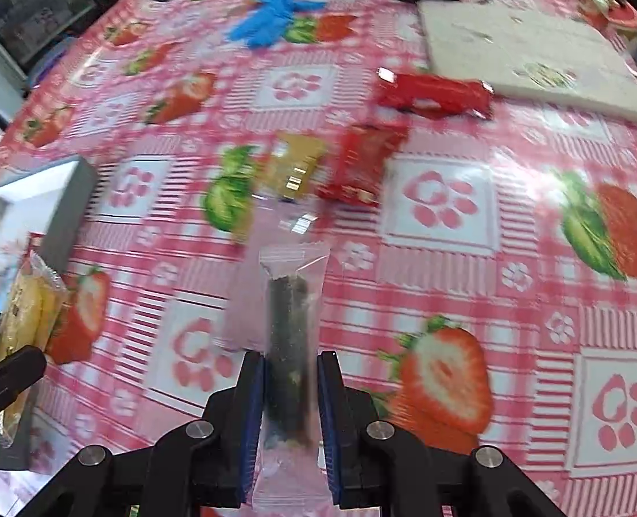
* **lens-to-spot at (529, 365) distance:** 16 centimetres.
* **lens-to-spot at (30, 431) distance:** 18 centimetres.
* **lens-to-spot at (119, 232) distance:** 25 centimetres.
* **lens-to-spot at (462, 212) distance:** 21 centimetres.
